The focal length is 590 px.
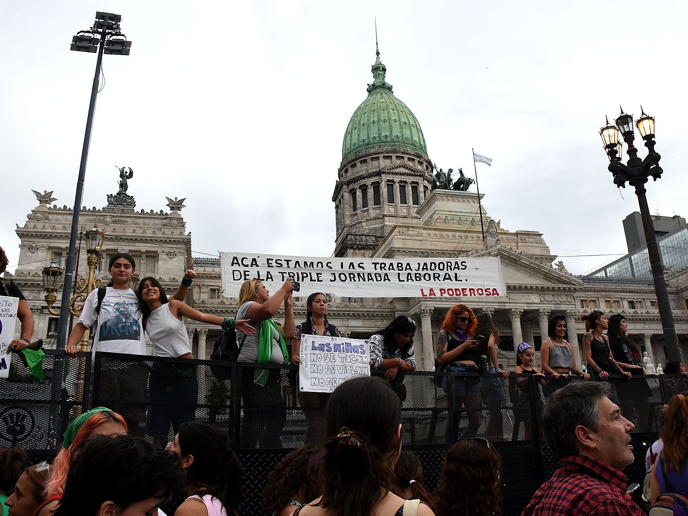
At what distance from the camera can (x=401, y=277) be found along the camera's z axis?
10.4m

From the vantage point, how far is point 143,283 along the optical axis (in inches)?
261

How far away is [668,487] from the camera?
14.5ft

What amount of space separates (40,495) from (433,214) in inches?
2043

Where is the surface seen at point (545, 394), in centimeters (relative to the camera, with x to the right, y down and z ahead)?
(268, 182, 782)

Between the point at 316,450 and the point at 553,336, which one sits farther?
the point at 553,336

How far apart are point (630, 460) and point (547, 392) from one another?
15.3 ft

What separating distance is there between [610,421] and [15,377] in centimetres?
519

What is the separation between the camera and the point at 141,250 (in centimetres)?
4114

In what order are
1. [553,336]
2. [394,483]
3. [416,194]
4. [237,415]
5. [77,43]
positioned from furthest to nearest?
[416,194]
[77,43]
[553,336]
[237,415]
[394,483]

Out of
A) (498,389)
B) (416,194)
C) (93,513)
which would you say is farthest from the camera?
(416,194)

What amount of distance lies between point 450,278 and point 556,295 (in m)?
39.7

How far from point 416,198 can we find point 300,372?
6565 centimetres

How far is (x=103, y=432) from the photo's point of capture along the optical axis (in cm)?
383

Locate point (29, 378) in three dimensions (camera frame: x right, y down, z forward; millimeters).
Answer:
(-2974, 1141, 5643)

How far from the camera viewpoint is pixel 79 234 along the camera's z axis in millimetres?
38689

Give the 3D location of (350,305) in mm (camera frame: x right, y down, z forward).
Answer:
(521, 3795, 47029)

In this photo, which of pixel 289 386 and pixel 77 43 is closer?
pixel 289 386

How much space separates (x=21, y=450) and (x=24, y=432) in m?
0.65

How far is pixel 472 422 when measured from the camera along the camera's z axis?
718 centimetres

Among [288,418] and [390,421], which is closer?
[390,421]

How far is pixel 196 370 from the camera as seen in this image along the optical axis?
613cm

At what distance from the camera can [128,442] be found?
277cm
